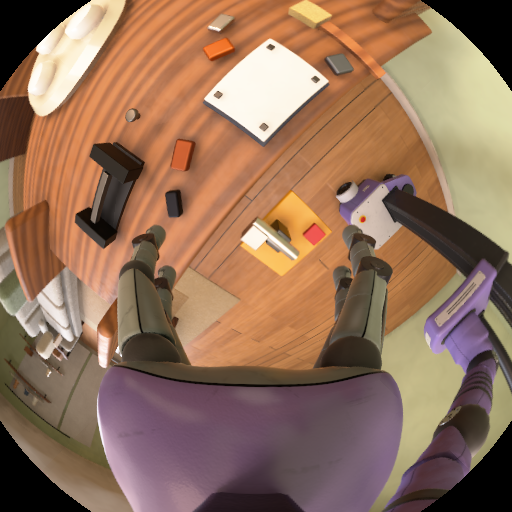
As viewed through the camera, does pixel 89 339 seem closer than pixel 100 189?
No

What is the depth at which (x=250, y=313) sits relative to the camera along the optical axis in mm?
1617

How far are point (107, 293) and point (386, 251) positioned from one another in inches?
70.56

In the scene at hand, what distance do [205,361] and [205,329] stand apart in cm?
83.6

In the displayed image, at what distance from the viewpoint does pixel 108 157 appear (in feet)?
0.741

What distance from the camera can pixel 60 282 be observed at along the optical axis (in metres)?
1.035

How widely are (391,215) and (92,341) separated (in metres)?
4.979

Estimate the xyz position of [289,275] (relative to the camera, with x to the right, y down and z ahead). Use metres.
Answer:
(0.257, 0.149, 1.384)

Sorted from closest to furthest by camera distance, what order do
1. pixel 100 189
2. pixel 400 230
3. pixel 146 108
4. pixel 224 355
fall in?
pixel 146 108 → pixel 100 189 → pixel 400 230 → pixel 224 355

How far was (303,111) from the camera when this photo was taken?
24.9 centimetres

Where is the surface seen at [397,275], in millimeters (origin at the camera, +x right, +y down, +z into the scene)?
(1352, 186, 1381)

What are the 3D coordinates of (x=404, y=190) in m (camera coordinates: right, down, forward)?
(0.841, -0.371, 0.751)

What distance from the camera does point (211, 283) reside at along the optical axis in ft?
4.680

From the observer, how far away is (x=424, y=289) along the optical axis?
4.898ft

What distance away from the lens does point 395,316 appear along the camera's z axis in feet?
5.603

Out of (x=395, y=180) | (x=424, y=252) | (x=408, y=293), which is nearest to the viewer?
(x=395, y=180)

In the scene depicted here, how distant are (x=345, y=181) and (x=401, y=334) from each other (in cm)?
215.5

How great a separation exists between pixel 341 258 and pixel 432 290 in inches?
64.19

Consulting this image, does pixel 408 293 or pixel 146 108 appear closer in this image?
pixel 146 108

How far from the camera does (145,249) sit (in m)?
0.090

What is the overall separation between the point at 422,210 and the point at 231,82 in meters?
0.851

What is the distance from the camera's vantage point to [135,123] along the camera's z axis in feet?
0.814

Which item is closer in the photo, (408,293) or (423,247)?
(423,247)
